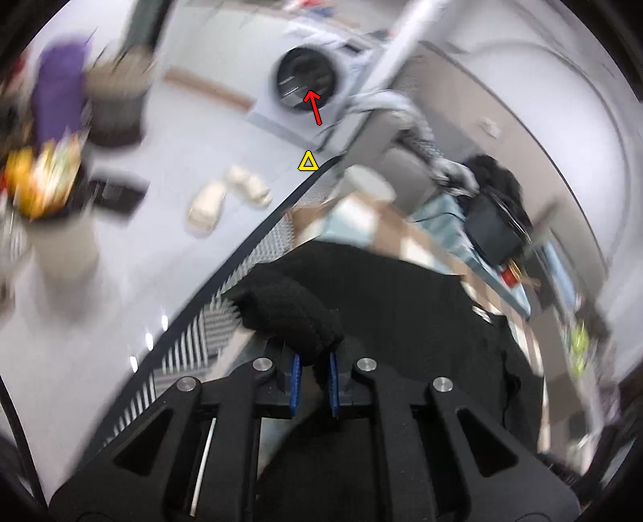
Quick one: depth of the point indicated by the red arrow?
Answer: 54.2 inches
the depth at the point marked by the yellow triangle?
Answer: 59.9 inches
